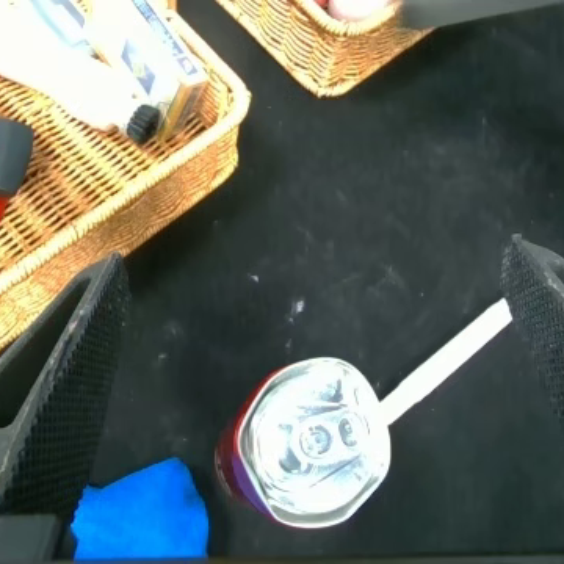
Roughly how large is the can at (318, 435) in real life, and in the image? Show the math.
Physical span ≈ 5.7 cm
Edge pixels: (261, 512), (362, 376)
Span in the image = √((362 − 261)² + (512 − 376)²) = 169 px
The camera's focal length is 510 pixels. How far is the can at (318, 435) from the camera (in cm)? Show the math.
Depth = focal length × physical span / span in the image = 510 × 5.7 / 169 = 17.2 cm
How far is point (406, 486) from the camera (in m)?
0.31
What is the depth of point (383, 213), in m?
0.38
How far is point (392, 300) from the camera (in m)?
0.36
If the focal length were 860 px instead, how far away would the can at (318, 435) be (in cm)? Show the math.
Depth = focal length × physical span / span in the image = 860 × 5.7 / 169 = 29.0 cm
